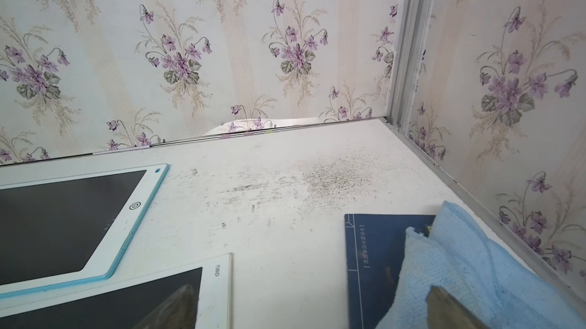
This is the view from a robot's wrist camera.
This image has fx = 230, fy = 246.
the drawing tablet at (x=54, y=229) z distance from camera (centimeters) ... 28.0
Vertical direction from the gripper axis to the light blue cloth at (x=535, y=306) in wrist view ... down
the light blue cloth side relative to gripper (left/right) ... right
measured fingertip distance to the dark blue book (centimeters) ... 17.2
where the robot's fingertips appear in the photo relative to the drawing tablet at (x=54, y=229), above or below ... below
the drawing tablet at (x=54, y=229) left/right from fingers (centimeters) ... 30.5 left
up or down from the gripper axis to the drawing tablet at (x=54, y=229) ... down
